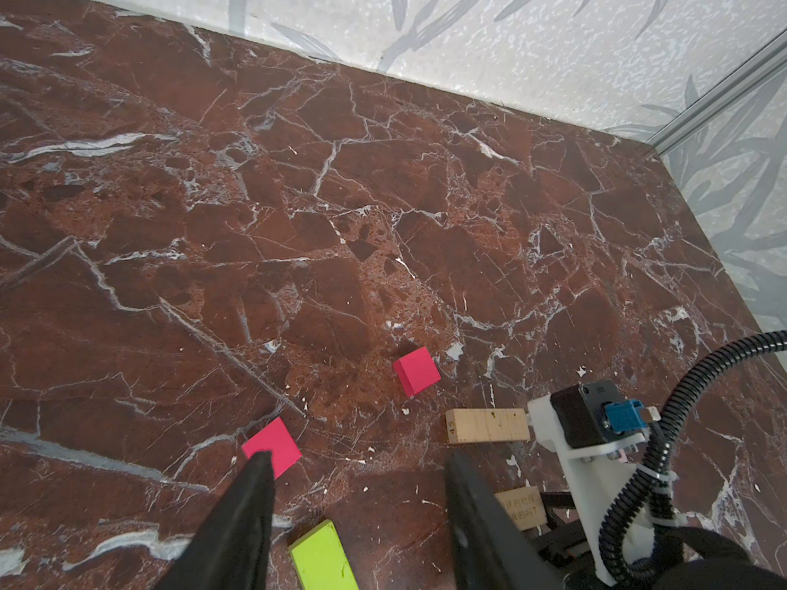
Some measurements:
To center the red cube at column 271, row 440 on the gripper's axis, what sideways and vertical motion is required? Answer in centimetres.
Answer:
Left by 6.1 centimetres, down by 12.2 centimetres
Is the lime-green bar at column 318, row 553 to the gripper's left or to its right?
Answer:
Left
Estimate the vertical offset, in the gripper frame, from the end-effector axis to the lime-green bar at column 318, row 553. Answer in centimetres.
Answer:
Down by 16.7 centimetres
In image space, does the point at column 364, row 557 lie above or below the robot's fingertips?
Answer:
Below
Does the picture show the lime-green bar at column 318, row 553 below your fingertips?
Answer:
Yes
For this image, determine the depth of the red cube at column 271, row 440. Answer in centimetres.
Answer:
~24.8 centimetres
